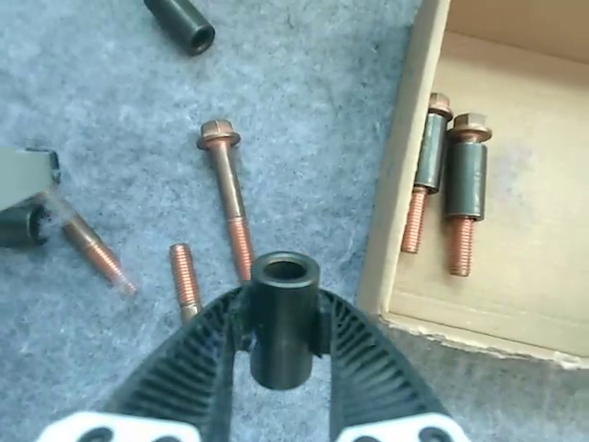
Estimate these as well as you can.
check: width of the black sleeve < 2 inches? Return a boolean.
True

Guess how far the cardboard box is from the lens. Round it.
6 inches

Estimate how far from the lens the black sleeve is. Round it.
4 inches

